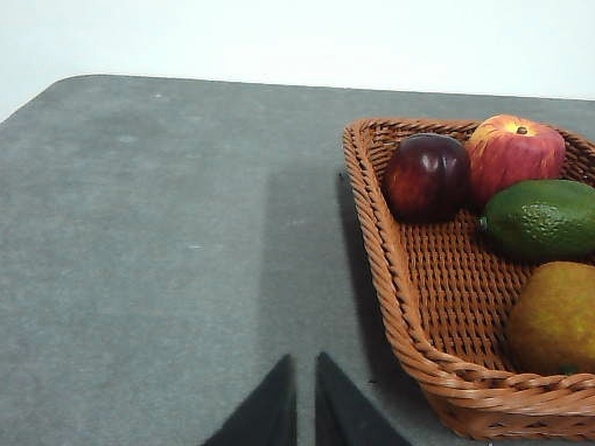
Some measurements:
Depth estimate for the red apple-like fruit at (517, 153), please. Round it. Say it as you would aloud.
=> thirty-seven centimetres
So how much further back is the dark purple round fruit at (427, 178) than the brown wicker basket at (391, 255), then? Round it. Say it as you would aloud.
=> ten centimetres
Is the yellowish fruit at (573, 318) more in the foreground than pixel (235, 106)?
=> yes
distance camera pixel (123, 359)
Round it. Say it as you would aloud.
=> twenty-eight centimetres
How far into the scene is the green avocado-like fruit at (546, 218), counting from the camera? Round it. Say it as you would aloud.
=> thirty-three centimetres
